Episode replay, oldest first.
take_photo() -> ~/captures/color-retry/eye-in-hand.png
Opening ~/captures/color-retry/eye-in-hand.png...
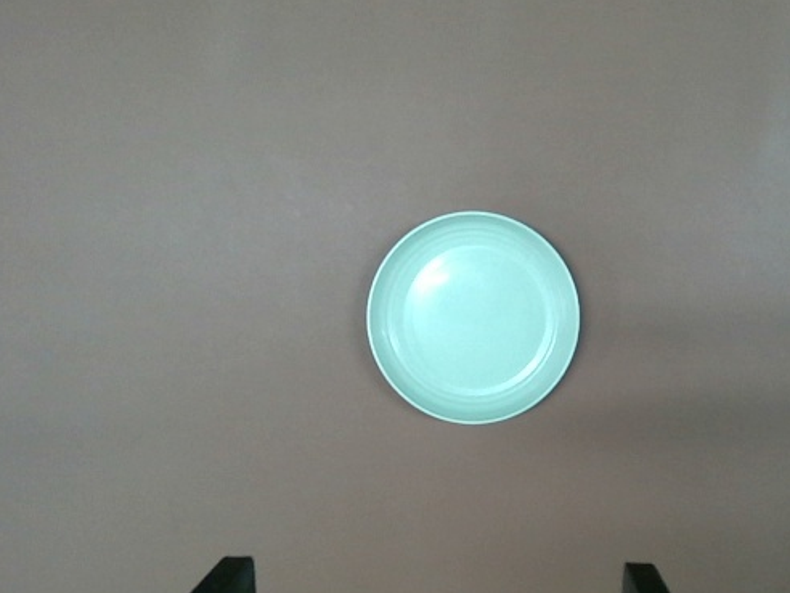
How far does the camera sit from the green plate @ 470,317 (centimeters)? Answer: The camera is separated from the green plate @ 470,317 by 60.3 centimeters.
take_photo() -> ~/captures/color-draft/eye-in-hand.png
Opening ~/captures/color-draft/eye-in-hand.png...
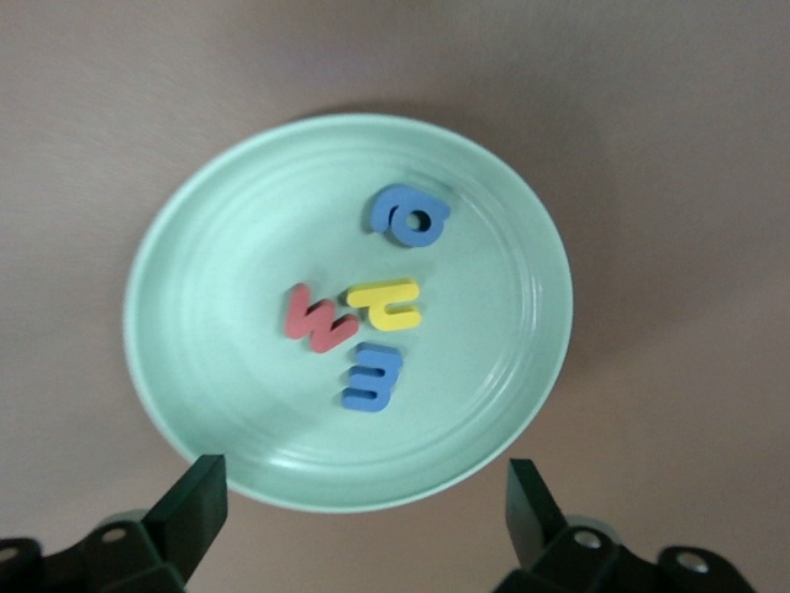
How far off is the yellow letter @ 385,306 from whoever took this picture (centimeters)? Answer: The depth of the yellow letter @ 385,306 is 23.0 centimeters.
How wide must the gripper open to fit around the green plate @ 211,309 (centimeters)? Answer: From the image, the width of the green plate @ 211,309 is estimated at 19.6 centimeters.
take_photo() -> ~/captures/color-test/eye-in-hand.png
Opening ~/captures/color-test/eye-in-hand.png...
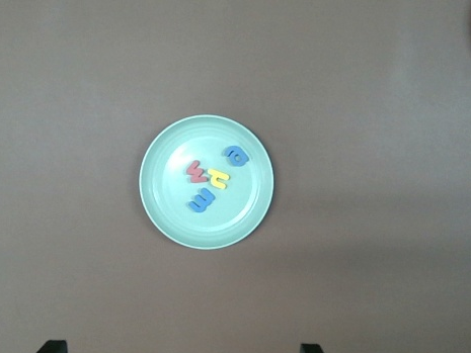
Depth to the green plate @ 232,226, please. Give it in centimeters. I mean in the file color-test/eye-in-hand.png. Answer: The distance between the lens and the green plate @ 232,226 is 60.6 centimeters.
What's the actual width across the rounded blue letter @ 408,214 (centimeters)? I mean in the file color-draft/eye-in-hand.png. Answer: In reality, the rounded blue letter @ 408,214 is 3.4 centimeters wide.
